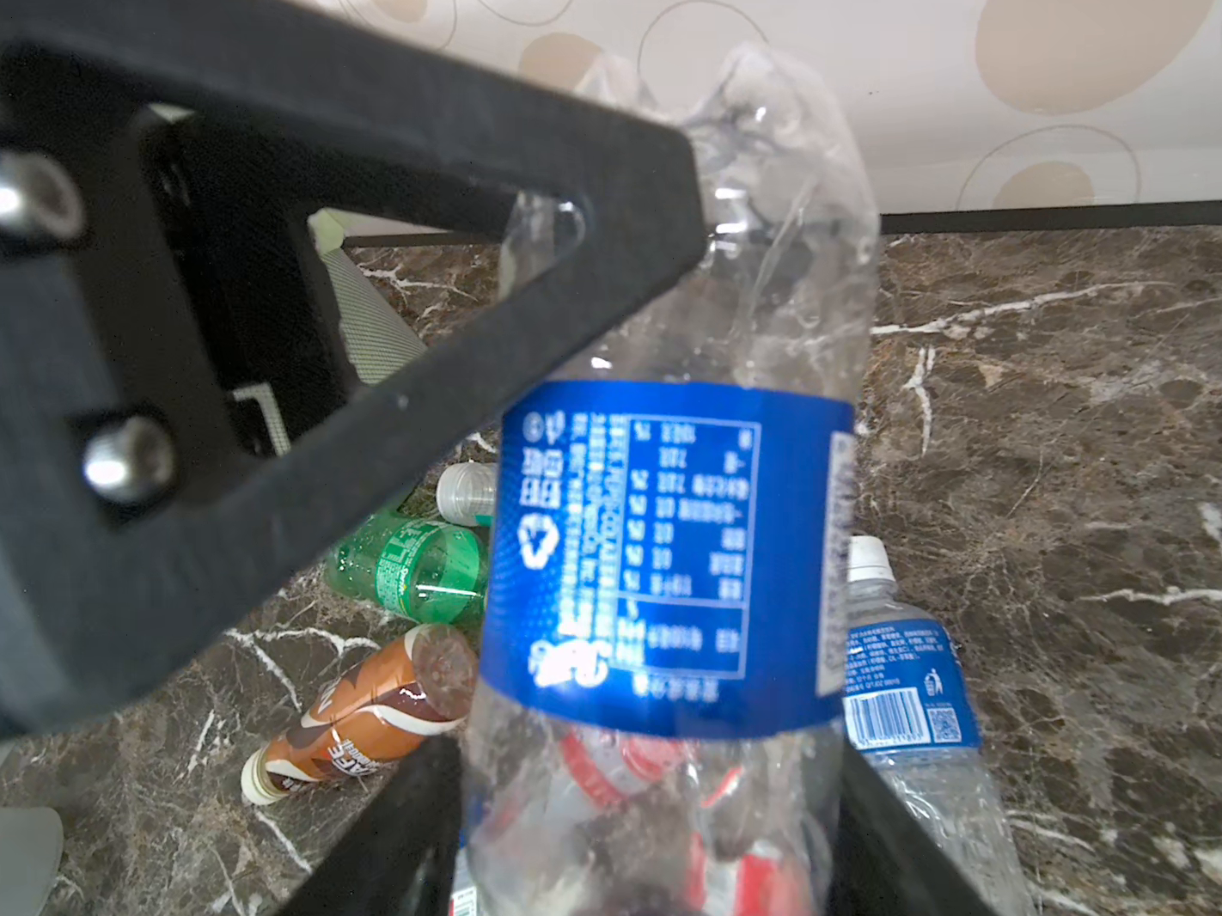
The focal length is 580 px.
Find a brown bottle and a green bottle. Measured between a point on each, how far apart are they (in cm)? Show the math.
Brown bottle: pixel (400, 699), depth ≈ 31.6 cm
Green bottle: pixel (412, 563), depth ≈ 35.8 cm
Gap across the image ≈ 6.2 cm
Depth gap = 35.8 - 31.6 = 4.2 cm
Distance = √(gap across the image² + depth gap²) = √(6.2² + 4.2²) = 7.5 cm
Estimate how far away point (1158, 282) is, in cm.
33.2
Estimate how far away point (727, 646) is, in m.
0.067
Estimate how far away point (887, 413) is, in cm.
35.5
